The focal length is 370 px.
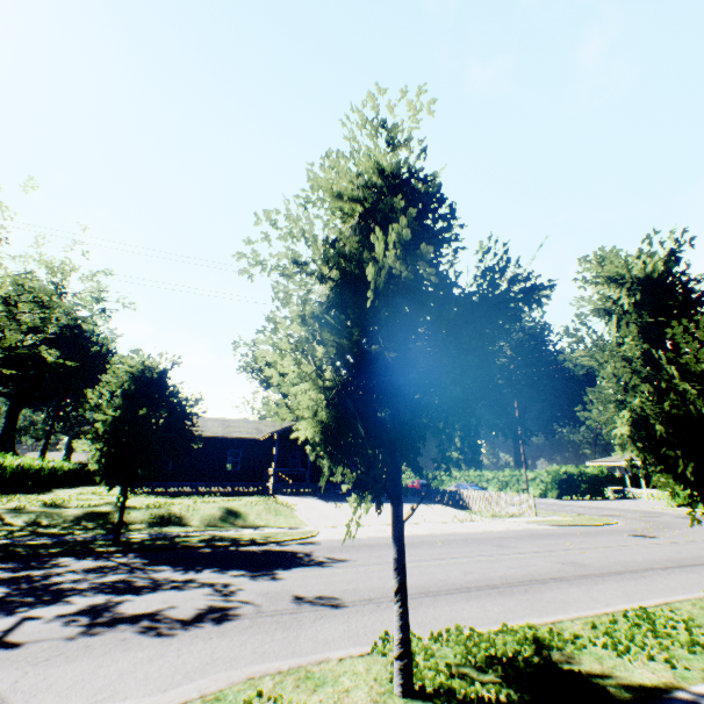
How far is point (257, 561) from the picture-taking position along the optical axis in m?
10.3

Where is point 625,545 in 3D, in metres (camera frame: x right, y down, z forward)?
(9.46, 6.65, 12.80)

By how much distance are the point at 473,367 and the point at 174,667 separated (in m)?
5.06

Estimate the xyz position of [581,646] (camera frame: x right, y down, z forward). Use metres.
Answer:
(2.99, 3.82, 4.86)

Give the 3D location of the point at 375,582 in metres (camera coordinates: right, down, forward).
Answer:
(0.53, 5.05, 8.27)

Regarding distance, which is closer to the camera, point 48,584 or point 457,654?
point 457,654

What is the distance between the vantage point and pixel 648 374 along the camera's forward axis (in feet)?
23.1

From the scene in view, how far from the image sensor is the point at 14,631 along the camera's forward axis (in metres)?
5.66

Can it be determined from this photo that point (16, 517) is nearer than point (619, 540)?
No

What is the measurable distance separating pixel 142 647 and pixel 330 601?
10.4ft

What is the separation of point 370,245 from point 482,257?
56.3 inches

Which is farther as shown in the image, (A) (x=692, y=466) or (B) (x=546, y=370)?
(B) (x=546, y=370)

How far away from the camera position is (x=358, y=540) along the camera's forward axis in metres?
13.4

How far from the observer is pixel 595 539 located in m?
13.9

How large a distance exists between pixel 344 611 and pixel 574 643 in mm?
3527

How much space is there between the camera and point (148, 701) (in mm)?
3943

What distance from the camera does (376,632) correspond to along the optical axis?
5.71 m

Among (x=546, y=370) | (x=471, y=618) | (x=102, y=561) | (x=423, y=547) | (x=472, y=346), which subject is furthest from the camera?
(x=546, y=370)

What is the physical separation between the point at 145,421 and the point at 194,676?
361 inches

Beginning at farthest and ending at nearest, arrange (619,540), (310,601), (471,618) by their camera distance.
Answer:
(619,540)
(310,601)
(471,618)

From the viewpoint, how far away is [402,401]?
155 inches

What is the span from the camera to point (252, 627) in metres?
5.85

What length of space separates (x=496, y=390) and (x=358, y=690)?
3630 mm
